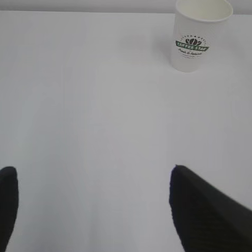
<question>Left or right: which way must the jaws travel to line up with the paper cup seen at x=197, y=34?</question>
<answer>right</answer>
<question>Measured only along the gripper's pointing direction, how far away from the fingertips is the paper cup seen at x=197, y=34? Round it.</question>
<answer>36cm</answer>
